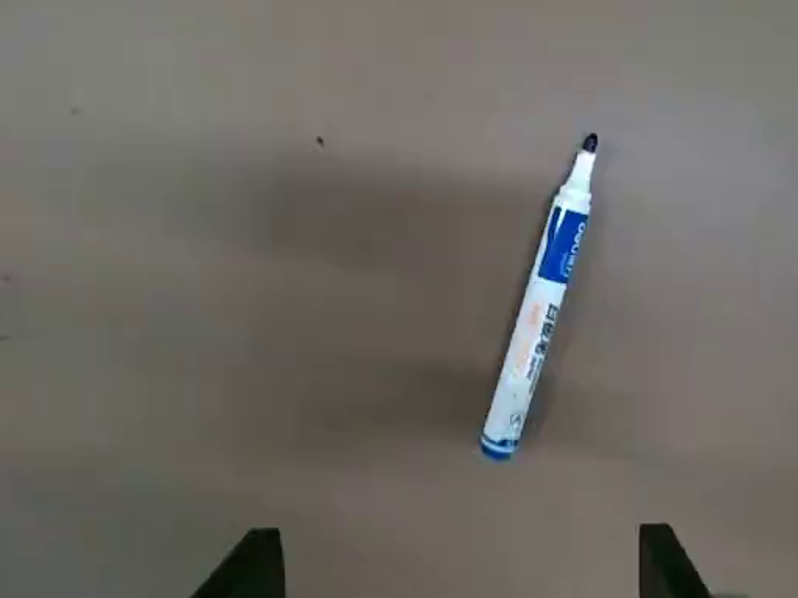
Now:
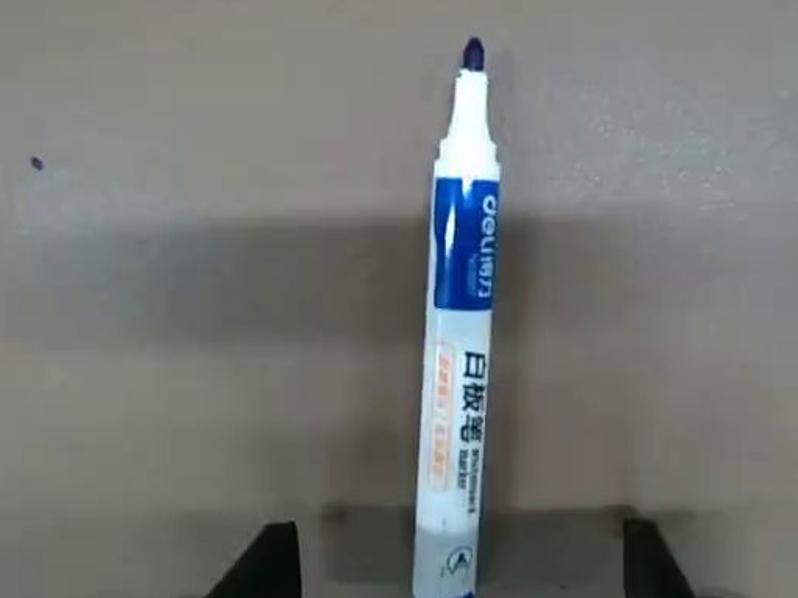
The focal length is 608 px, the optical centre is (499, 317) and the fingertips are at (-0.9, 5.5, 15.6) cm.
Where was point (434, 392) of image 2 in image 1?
[526, 320]
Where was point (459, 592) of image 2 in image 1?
[512, 437]
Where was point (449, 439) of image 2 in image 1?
[528, 349]
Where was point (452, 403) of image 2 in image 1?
[535, 329]
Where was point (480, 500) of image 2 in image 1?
[535, 389]
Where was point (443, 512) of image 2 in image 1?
[514, 389]
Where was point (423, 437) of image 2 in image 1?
[512, 343]
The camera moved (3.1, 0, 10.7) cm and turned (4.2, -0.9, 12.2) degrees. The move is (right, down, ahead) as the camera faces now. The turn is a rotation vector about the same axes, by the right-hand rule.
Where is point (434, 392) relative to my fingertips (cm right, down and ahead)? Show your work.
Match in image 1: (526, 320)
Lens distortion: small
Without the rotation = (526, 320) rotated by (-4.2, 0.9, -12.2) degrees = (540, 358)
Disparity in x = 540 - 434 = 106 px
Pixels from centre = 540 - 499 = 41 px
Depth = (focal length * move right - pixels from centre * move ahead) / disparity = (608 * 3.1 - 41 * 10.7) / 106 = (1884.8 - 438.7) / 106 = 1446.1 / 106 = 13.6 cm
Right of the camera = (x - centre x) * depth / focal length = (434 - 499) * 13.6 / 608 = -1.5 cm
Down from the camera = (y - centre y) * depth / focal length = (392 - 317) * 13.6 / 608 = 1.7 cm
Offset = (right, down, depth) - fingertips = (-1.5, 1.7, 13.6) - (-0.9, 5.5, 15.6) = (-0.6, -3.8, -2.0) cm
Would the fingertips close on that exact spot? no
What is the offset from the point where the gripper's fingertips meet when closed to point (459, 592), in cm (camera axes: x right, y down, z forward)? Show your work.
Match in image 1: (512, 437)
Lens distortion: small
Without the rotation = (512, 437) rotated by (-4.2, 0.9, -12.2) degrees = (552, 477)
Disparity in y = 477 - 592 = -115 px
Pixels from centre = 477 - 317 = 160 px
Depth = (focal length * move down - pixels from centre * move ahead) / disparity = (608 * 0 - 160 * 10.7) / (-115) = (0 - 1712) / (-115) = -1712 / (-115) = 14.9 cm
Right of the camera = (x - centre x) * depth / focal length = (459 - 499) * 14.9 / 608 = -1.0 cm
Down from the camera = (y - centre y) * depth / focal length = (592 - 317) * 14.9 / 608 = 6.7 cm
Offset = (right, down, depth) - fingertips = (-1.0, 6.7, 14.9) - (-0.9, 5.5, 15.6) = (-0.1, 1.2, -0.7) cm
Would the fingertips close on that exact spot? maybe
